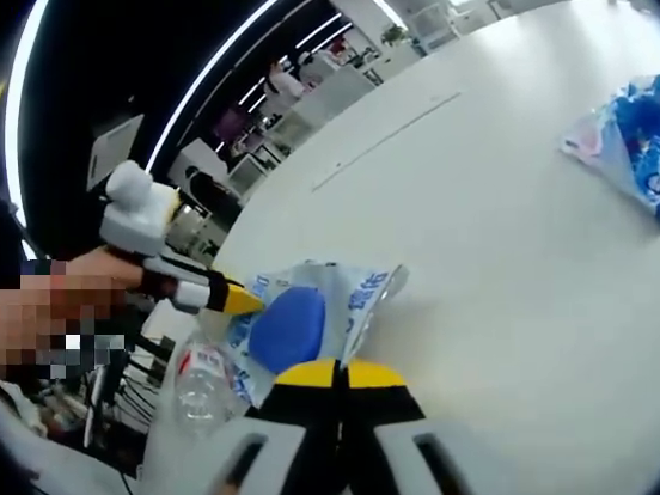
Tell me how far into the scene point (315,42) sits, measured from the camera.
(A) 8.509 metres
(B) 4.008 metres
B
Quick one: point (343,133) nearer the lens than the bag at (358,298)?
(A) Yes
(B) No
B
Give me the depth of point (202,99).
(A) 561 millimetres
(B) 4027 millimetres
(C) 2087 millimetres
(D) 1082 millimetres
B
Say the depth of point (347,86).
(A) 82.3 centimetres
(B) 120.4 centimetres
B
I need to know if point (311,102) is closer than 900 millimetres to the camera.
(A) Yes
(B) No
B
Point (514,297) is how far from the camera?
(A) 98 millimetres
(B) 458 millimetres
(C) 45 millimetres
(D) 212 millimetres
A
